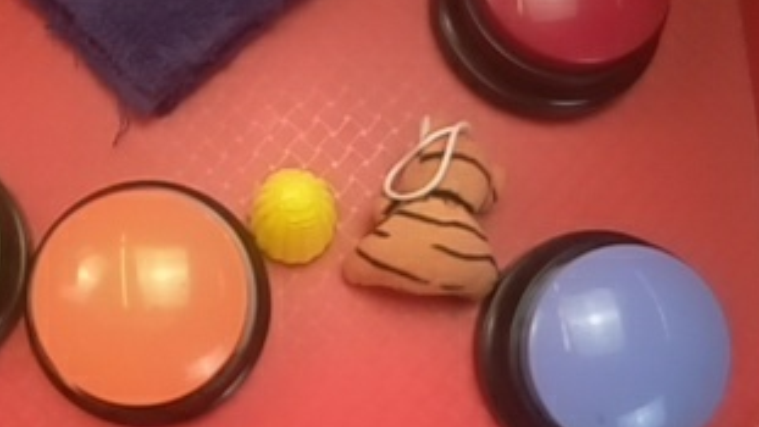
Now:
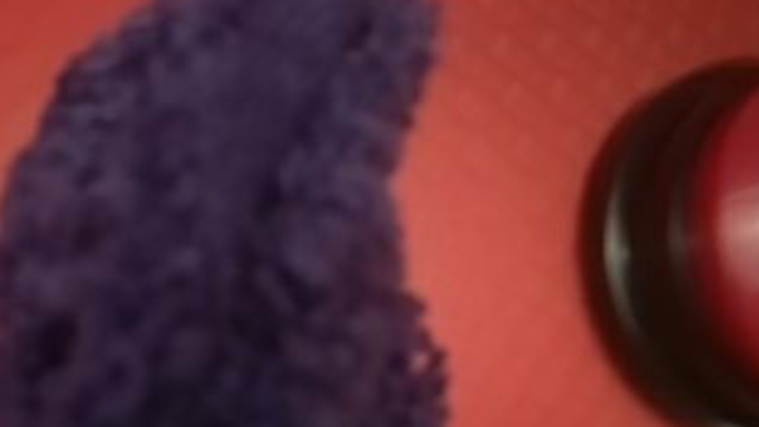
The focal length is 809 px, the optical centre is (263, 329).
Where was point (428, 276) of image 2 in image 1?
[343, 7]
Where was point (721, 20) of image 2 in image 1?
out of view
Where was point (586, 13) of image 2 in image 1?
out of view
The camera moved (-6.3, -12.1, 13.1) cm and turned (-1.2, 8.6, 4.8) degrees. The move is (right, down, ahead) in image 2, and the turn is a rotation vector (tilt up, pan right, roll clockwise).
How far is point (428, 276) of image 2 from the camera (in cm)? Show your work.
Same point in image 1: (343, 7)
Lens distortion: small
With the camera's turn undone = (343, 7) rotated by (1.2, -8.6, -4.8) degrees = (193, -13)
Disparity in y = -13 - 276 = -289 px
Pixels from centre = -13 - 329 = -342 px
Depth = (focal length × move down - pixels from centre × move ahead) / disparity = (809 × (-12.1) - (-342) × 13.1) / (-289) = (-9788.9 - (-4480.2)) / (-289) = -5308.7 / (-289) = 18.4 cm
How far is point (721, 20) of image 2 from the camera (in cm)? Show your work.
Same point in image 1: out of view, so can't triangulate
Estimated depth ≈ 19.7 cm
